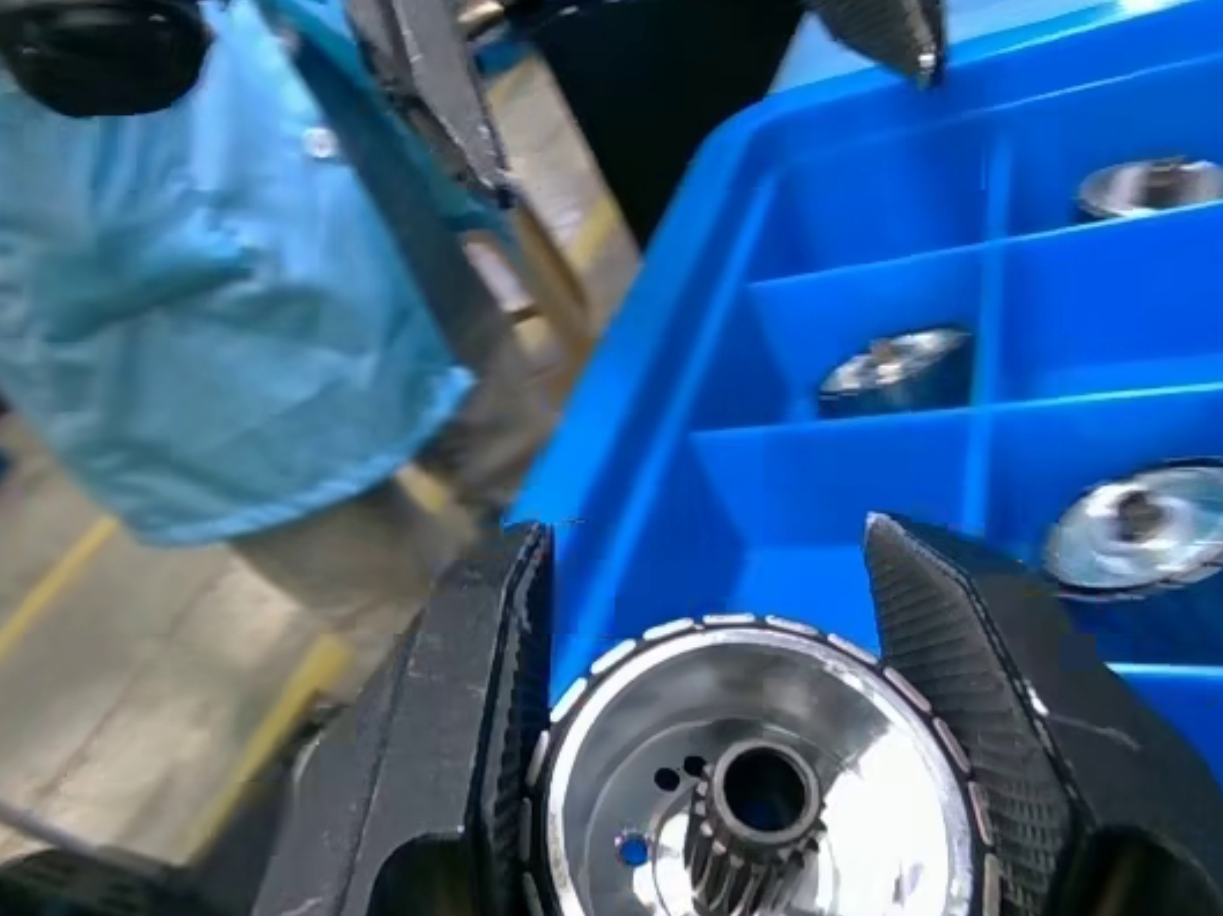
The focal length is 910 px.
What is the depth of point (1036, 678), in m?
0.069
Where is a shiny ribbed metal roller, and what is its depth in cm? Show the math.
Location: (757, 813)
Opposite edges: (525, 809), (983, 809)
Size in pixels = 983 - 525 = 458 px
Real size ~ 3.6 cm
Depth = focal length * real size / size in pixels = 910 * 3.6 / 458 = 7.2 cm
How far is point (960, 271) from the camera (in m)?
0.186
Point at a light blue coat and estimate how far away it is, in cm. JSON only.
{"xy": [181, 287], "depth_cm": 61.8}
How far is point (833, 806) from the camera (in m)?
0.073
